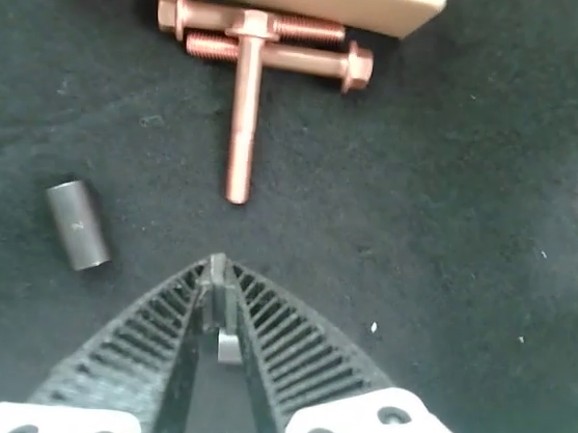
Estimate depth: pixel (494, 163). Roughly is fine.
20 cm
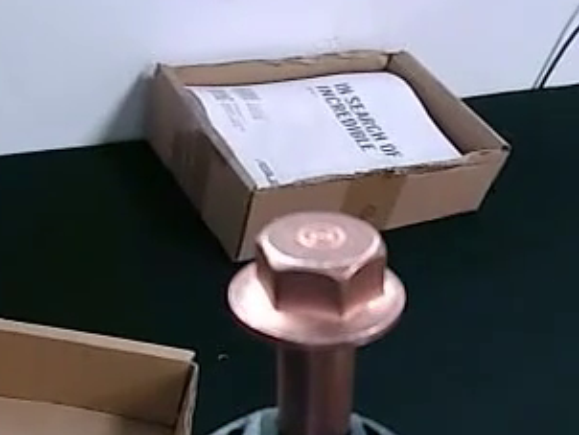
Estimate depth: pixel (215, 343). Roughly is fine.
42 cm
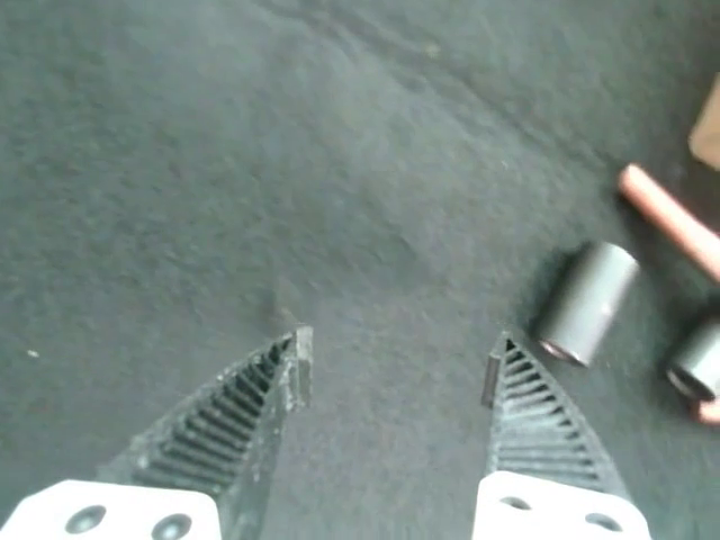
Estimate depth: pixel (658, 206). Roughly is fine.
15 cm
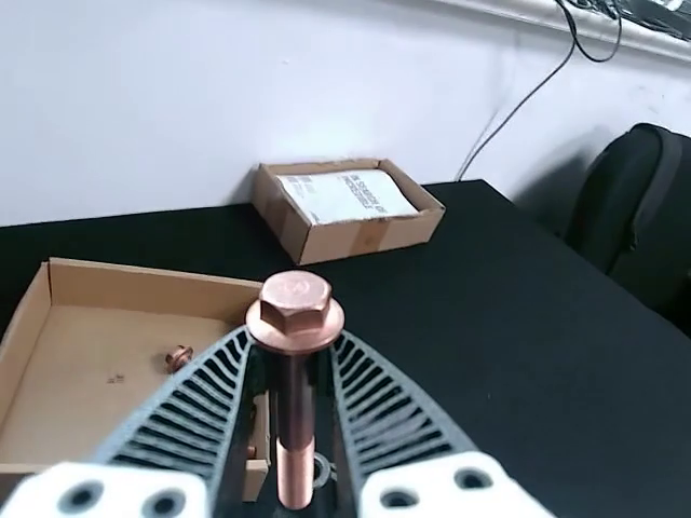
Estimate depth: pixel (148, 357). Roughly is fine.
34 cm
